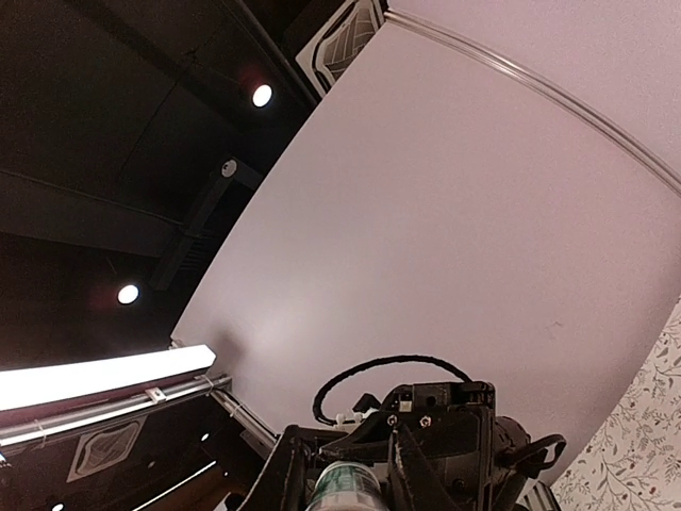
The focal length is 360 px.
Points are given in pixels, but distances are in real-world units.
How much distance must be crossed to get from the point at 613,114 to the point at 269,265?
2.809ft

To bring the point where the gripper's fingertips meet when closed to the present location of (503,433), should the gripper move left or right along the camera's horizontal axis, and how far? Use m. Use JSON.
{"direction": "right", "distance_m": 0.106}

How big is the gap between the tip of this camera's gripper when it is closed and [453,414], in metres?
0.103

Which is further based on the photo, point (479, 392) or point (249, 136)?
point (249, 136)

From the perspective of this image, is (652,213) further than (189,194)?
No

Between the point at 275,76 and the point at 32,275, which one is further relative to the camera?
the point at 275,76

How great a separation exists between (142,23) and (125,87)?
0.448 metres

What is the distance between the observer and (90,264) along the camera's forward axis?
245.9 cm

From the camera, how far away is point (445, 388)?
197 millimetres

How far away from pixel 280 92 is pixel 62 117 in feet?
6.008

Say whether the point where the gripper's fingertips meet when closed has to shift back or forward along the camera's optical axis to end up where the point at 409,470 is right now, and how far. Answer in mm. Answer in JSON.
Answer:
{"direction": "back", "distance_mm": 25}

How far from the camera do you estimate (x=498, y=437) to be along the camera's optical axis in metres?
0.195

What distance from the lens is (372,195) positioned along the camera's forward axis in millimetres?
774

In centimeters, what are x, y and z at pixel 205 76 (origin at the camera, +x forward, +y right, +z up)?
(244.6, -105.2, 136.7)

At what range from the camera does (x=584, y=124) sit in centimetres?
66.5

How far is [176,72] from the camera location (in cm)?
221.6

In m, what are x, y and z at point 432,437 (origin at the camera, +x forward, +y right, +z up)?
(0.160, 0.045, -0.091)

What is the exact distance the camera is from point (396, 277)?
0.742 meters

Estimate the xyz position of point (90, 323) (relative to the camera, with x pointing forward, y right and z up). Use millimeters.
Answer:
(2680, -2251, -628)

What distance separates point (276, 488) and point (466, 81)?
873 millimetres

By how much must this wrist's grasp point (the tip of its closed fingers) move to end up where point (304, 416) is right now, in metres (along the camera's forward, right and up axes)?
(0.660, -0.084, -0.313)

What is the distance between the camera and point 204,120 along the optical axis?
8.907 feet

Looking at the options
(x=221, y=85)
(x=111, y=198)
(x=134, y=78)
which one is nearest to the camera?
(x=134, y=78)

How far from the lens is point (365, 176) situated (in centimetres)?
78.4

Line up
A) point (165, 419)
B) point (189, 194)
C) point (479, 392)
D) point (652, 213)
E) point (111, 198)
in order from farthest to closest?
point (165, 419)
point (189, 194)
point (111, 198)
point (652, 213)
point (479, 392)

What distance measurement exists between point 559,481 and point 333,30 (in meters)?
2.755

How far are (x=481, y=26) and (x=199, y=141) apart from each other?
264.6 cm
